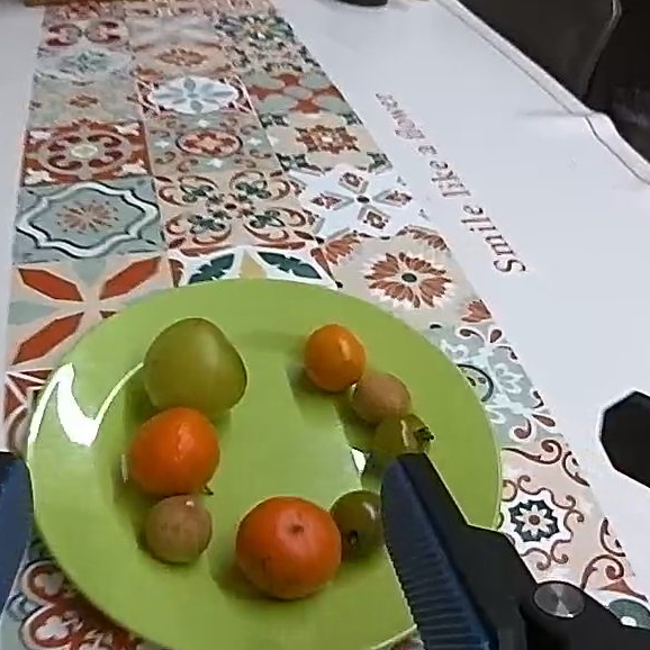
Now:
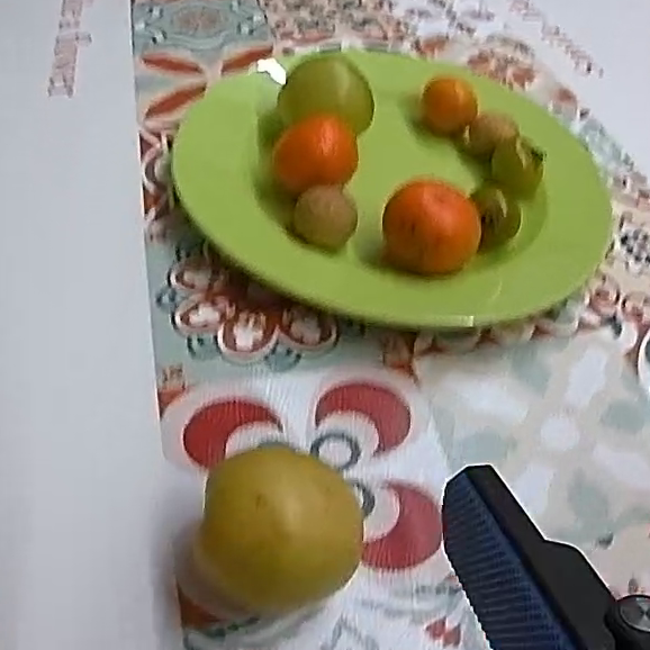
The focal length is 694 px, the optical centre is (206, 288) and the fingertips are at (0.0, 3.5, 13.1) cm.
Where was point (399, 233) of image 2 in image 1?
[251, 561]
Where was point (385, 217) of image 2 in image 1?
[239, 537]
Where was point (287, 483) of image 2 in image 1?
out of view
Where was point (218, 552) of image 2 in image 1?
out of view
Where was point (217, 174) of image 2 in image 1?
[73, 462]
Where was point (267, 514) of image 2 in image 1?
out of view
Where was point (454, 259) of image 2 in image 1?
[307, 591]
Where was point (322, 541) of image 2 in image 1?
out of view
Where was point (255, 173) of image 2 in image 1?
[115, 458]
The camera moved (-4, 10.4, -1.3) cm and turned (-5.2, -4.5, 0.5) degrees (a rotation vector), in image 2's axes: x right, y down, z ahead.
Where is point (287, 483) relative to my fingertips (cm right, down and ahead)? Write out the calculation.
Match in image 1: out of view, so can't triangulate
Estimated depth ≈ 17.9 cm
Right of the camera ≈ 2.2 cm
Down from the camera ≈ 5.2 cm
From the fingertips = (right, down, depth) − fingertips = (2.2, 5.2, 17.9) − (0.0, 3.5, 13.1) = (2.2, 1.7, 4.8) cm
Between the fingers? no
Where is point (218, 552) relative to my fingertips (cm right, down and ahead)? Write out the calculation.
Match in image 1: out of view, so can't triangulate
Estimated depth ≈ 17.4 cm
Right of the camera ≈ 0.3 cm
Down from the camera ≈ 7.0 cm
From the fingertips = (right, down, depth) − fingertips = (0.3, 7.0, 17.4) − (0.0, 3.5, 13.1) = (0.3, 3.5, 4.3) cm
Between the fingers? no
